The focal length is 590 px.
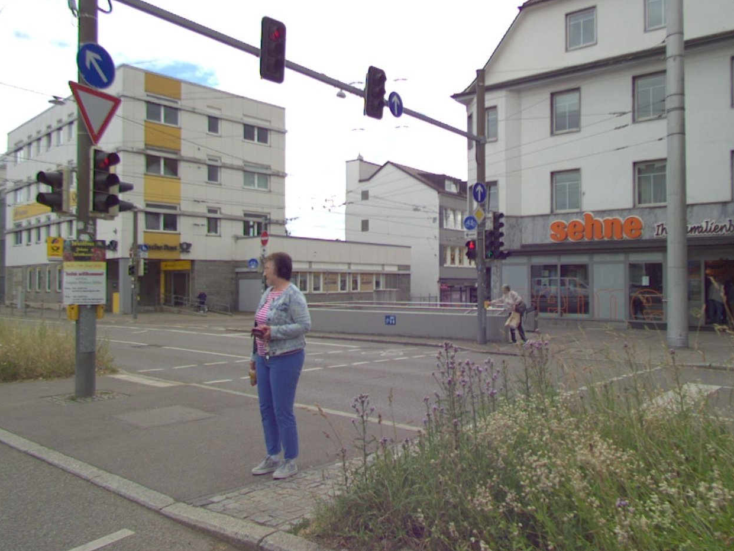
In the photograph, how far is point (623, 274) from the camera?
20380 millimetres

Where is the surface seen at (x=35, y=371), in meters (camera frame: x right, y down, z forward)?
(-5.32, 1.50, 9.71)

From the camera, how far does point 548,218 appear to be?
73.1 feet

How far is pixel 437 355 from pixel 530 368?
3.36m

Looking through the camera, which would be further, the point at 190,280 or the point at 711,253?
the point at 190,280

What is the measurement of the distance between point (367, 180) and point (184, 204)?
27.3 m

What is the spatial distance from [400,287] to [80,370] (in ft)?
136

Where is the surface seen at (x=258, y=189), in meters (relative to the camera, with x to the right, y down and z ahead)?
(-7.93, -6.14, 43.59)

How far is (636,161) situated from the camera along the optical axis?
20209 mm

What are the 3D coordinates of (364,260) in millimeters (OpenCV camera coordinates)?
(-181, -1203, 46914)

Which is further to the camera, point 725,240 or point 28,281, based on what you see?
point 28,281

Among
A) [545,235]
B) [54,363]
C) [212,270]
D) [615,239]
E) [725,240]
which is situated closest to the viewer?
[54,363]

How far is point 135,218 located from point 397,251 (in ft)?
76.7

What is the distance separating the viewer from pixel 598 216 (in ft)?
69.0

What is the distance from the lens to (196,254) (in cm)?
3992

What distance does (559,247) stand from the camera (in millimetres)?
21619

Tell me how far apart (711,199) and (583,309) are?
548cm

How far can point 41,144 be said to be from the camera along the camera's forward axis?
158ft

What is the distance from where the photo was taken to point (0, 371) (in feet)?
31.2

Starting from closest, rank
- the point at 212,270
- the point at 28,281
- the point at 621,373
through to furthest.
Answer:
1. the point at 621,373
2. the point at 212,270
3. the point at 28,281

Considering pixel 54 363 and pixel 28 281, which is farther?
pixel 28 281

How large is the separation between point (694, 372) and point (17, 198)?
5562 centimetres

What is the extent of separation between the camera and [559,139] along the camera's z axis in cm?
2204
